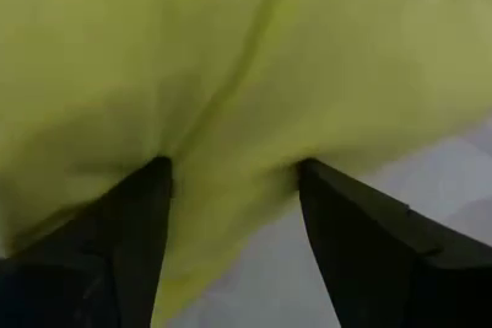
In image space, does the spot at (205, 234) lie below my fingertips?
yes
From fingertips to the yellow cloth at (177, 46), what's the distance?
4.2cm
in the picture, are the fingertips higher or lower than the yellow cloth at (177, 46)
lower
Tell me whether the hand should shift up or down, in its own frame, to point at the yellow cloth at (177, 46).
up
